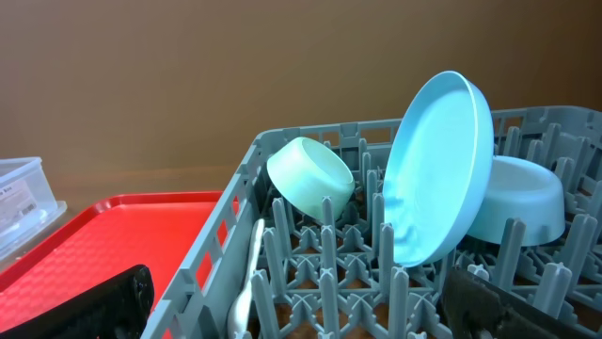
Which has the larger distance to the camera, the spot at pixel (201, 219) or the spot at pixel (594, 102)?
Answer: The spot at pixel (594, 102)
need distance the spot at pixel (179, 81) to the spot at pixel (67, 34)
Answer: 0.230m
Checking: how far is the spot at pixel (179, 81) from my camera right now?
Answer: 0.604m
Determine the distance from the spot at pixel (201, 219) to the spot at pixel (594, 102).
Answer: 0.719m
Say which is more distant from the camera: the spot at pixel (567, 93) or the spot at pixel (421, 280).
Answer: The spot at pixel (567, 93)
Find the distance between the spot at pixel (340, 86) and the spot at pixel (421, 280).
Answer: 0.389m
